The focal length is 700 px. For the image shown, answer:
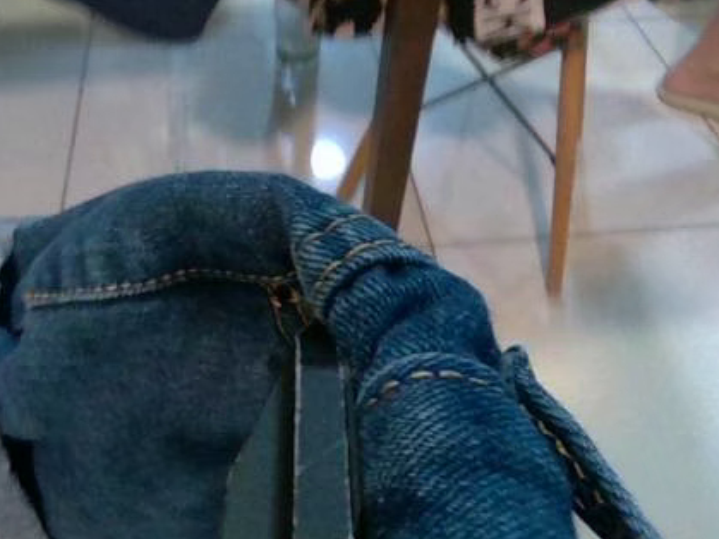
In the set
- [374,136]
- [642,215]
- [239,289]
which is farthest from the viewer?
[642,215]

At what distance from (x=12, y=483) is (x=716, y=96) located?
1310 mm

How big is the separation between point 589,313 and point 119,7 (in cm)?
73.2

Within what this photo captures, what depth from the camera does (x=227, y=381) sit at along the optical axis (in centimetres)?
14.0

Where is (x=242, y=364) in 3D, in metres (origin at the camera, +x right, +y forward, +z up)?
(-0.023, 0.138, -0.019)

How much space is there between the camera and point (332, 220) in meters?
0.10

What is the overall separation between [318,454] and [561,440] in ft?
0.12

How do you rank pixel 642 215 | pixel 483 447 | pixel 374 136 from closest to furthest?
pixel 483 447, pixel 374 136, pixel 642 215

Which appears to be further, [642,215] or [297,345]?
[642,215]

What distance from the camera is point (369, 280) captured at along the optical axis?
9.6cm

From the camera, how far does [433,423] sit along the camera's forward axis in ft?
0.26

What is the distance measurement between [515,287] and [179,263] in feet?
2.99

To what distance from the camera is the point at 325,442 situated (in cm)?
7.6

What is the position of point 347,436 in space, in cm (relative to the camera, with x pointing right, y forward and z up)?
(-0.1, 7.6, -1.8)

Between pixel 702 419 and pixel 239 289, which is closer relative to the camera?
pixel 239 289

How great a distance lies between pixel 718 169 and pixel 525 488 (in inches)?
49.75

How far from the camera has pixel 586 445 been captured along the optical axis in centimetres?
9.5

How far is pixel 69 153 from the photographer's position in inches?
42.32

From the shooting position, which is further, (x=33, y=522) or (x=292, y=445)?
(x=33, y=522)

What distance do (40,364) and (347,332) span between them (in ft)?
0.28

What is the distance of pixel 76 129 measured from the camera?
1.10m

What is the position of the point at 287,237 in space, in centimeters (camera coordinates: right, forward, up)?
(-1.2, 11.3, 0.5)

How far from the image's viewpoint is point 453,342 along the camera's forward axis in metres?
0.09
